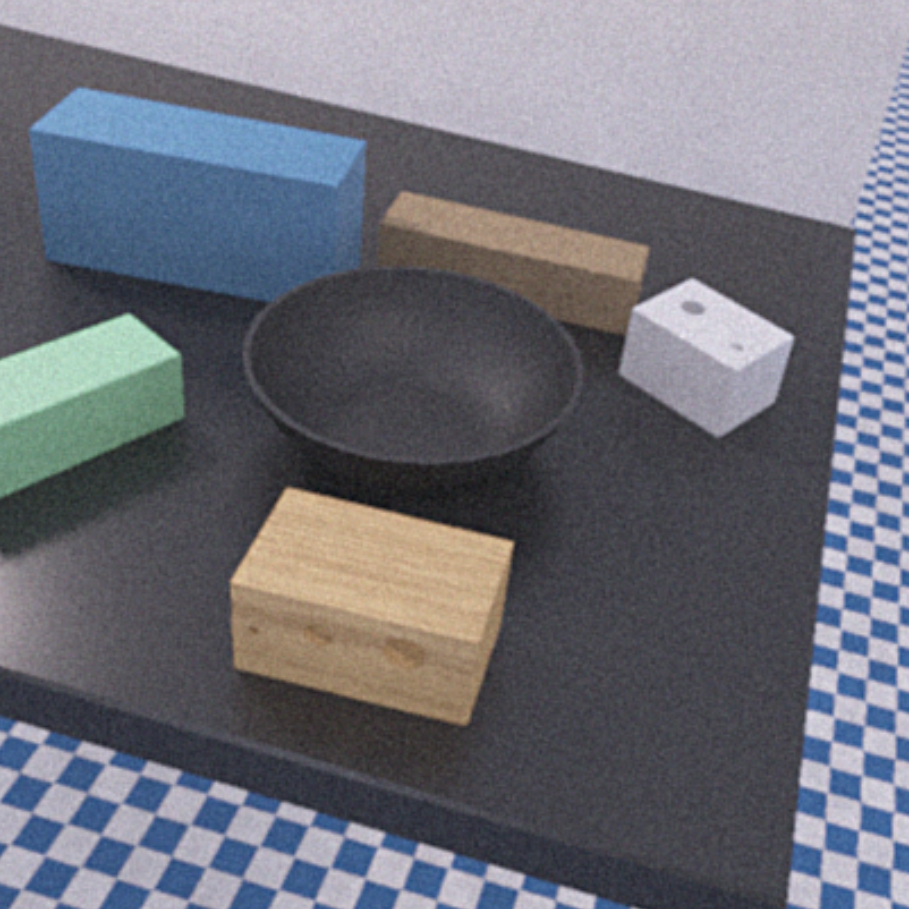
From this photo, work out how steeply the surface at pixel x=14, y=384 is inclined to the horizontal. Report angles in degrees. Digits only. 0
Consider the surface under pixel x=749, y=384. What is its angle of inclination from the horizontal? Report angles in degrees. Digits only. 90
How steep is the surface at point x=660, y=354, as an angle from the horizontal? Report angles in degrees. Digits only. 90
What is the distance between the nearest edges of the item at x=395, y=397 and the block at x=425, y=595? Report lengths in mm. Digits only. 29
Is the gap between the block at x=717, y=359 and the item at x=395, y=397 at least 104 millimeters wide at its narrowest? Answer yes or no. no
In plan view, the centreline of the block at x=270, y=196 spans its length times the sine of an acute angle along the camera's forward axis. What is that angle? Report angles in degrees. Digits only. 11
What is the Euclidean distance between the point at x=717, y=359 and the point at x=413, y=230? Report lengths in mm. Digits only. 187
